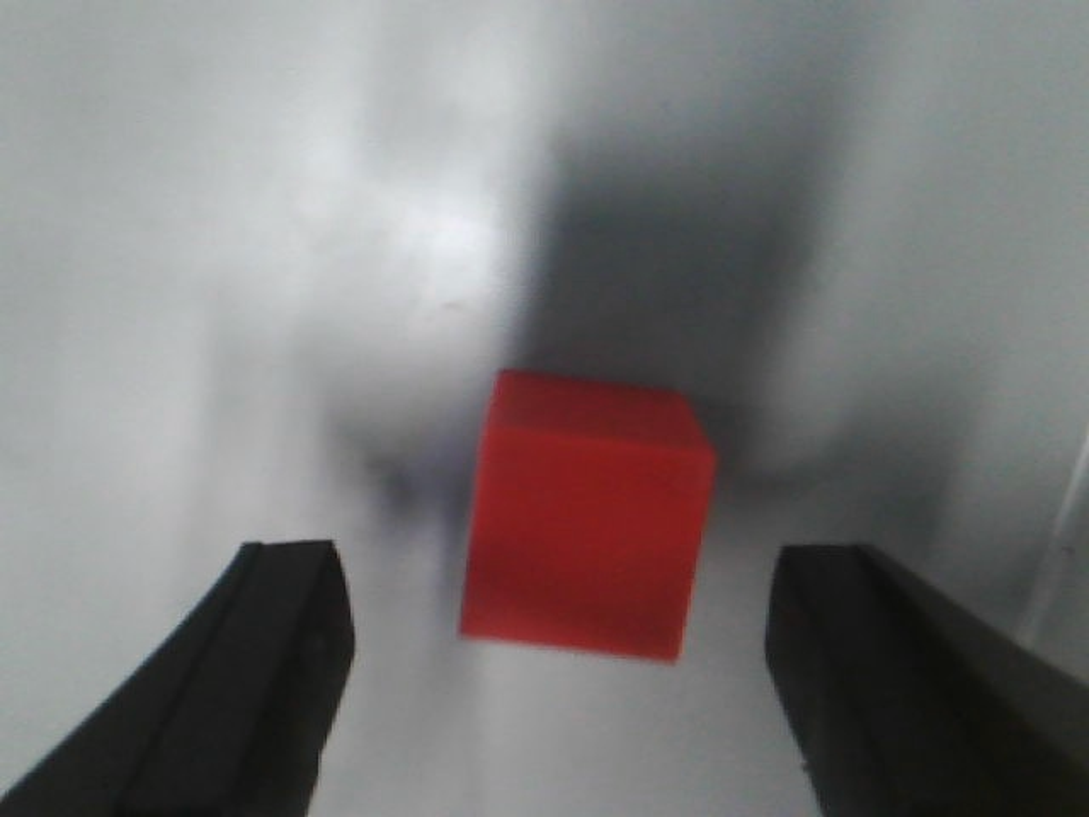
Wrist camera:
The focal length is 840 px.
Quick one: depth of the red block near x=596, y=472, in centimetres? About 12.1cm
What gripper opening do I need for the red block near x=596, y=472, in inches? About 1.3in
